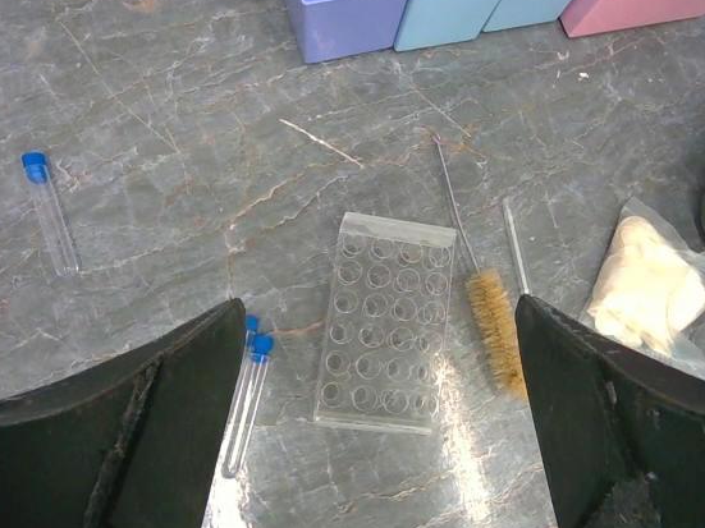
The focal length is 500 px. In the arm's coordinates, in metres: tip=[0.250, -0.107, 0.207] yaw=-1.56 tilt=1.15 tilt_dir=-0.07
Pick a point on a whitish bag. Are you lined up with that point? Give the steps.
Whitish bag: at (654, 283)
Where the gripper would land if lowered vertically: (333, 352)
Gap right in the picture ~ 0.232 m
Gap up in the picture ~ 0.049 m
Picture right, in the arm's axes = (cos(yaw), sin(yaw)) = (cos(-1.56), sin(-1.56)) = (0.011, -1.000)
Picture up, in the arm's axes = (-sin(yaw), cos(yaw)) = (1.000, 0.011)
Move = gap right * picture right + gap up * picture up = 0.232 * (0.011, -1.000) + 0.049 * (1.000, 0.011) = (0.052, -0.231) m
New position = tip + move = (0.250, -0.107) + (0.052, -0.231) = (0.302, -0.338) m
Distance to move = sqrt(0.052**2 + (-0.231)**2) = 0.237 m
Lined up (within 0.02 m)? 0.237 >= 0.02, so no
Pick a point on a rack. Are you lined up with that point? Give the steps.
Rack: at (385, 320)
Where the gripper would land if lowered vertically: (333, 352)
Gap right in the picture ~ 0.035 m
Gap up in the picture ~ 0.022 m
Picture right, in the arm's axes = (cos(yaw), sin(yaw)) = (cos(-1.56), sin(-1.56)) = (0.011, -1.000)
Picture up, in the arm's axes = (-sin(yaw), cos(yaw)) = (1.000, 0.011)
Move = gap right * picture right + gap up * picture up = 0.035 * (0.011, -1.000) + 0.022 * (1.000, 0.011) = (0.022, -0.035) m
New position = tip + move = (0.250, -0.107) + (0.022, -0.035) = (0.272, -0.142) m
Distance to move = sqrt(0.022**2 + (-0.035)**2) = 0.041 m
Lined up (within 0.02 m)? 0.041 >= 0.02, so no
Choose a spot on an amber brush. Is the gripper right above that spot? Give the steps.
Amber brush: at (494, 343)
Where the gripper would land if lowered vertically: (333, 352)
Gap right in the picture ~ 0.109 m
Gap up in the picture ~ 0.006 m
Picture right, in the arm's axes = (cos(yaw), sin(yaw)) = (cos(-1.56), sin(-1.56)) = (0.011, -1.000)
Picture up, in the arm's axes = (-sin(yaw), cos(yaw)) = (1.000, 0.011)
Move = gap right * picture right + gap up * picture up = 0.109 * (0.011, -1.000) + 0.006 * (1.000, 0.011) = (0.007, -0.109) m
New position = tip + move = (0.250, -0.107) + (0.007, -0.109) = (0.257, -0.216) m
Distance to move = sqrt(0.007**2 + (-0.109)**2) = 0.109 m
Lined up (within 0.02 m)? 0.109 >= 0.02, so no
